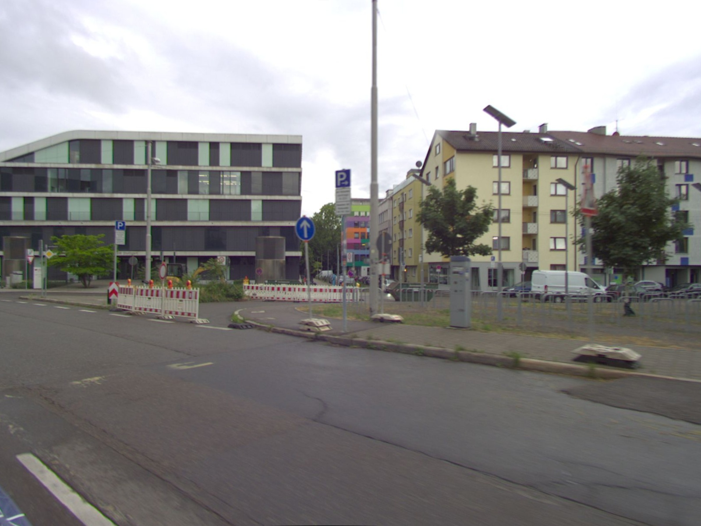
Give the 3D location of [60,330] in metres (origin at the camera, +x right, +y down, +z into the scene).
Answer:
(-10.30, 2.33, 14.99)

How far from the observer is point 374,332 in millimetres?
11724

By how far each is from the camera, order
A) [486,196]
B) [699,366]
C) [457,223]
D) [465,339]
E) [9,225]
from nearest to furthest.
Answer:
[699,366] → [465,339] → [457,223] → [486,196] → [9,225]

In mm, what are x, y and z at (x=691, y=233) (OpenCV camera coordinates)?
(12967, -1079, 17428)

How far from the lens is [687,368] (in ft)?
23.0

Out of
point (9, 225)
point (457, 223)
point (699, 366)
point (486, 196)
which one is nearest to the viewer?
point (699, 366)

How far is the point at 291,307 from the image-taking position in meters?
30.0

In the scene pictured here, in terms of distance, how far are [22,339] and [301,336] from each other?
822 cm

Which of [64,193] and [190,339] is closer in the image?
[190,339]

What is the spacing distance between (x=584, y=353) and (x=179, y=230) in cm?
5231

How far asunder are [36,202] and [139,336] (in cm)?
5269

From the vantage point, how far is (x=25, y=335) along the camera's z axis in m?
13.7

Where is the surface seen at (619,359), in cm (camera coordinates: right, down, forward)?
(394, 138, 666)

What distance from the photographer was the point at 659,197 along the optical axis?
18.0 m

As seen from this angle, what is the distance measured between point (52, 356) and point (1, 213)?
189ft

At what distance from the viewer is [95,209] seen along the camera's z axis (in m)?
54.0

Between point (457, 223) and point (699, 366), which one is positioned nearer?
point (699, 366)

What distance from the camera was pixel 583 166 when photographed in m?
47.0

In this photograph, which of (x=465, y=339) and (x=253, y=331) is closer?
(x=465, y=339)

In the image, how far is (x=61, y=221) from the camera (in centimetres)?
5358

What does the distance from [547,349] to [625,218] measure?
12.3m

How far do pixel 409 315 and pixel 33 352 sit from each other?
1431cm

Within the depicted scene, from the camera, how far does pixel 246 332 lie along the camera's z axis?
43.0ft
